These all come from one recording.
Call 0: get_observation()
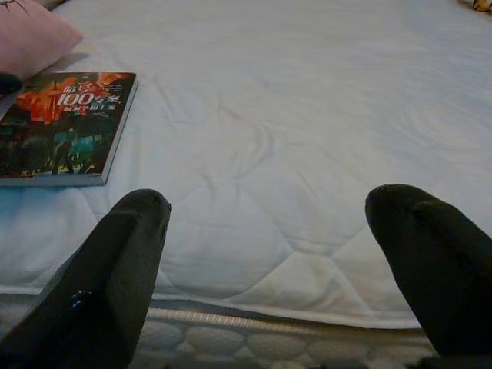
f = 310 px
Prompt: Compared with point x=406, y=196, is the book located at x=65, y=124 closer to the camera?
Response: No

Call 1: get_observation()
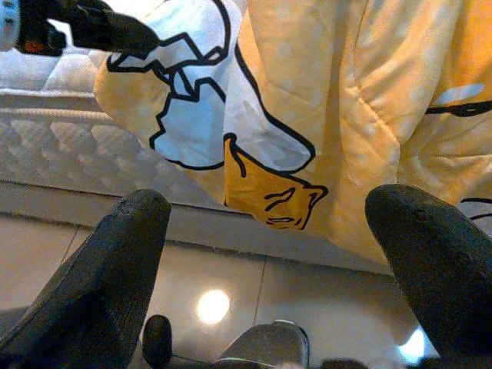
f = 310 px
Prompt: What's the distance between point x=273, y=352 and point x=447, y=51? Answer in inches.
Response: 10.7

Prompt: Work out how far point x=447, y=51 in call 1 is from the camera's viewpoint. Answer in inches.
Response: 9.5

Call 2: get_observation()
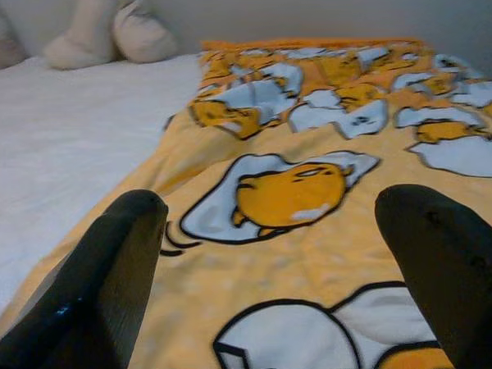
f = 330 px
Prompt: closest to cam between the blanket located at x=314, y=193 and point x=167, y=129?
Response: blanket located at x=314, y=193

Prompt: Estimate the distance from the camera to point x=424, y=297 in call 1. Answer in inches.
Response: 3.0

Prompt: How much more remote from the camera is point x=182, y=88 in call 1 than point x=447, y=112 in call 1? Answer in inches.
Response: 2.2

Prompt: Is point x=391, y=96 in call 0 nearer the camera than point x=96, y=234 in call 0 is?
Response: No

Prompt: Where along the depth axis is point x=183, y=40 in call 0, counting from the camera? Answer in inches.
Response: 22.1

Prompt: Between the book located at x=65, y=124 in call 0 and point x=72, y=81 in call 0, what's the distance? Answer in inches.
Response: 3.8

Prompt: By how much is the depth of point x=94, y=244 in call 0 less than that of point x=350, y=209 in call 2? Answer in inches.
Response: 11.5

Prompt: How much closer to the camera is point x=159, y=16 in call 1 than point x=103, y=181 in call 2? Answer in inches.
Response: 8.1

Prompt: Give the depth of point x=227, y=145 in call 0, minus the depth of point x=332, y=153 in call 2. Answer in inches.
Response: -3.8

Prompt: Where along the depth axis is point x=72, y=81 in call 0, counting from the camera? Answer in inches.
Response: 16.6

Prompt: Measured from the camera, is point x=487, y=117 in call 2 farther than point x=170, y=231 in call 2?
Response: Yes

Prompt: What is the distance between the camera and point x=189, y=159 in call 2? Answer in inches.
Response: 16.1

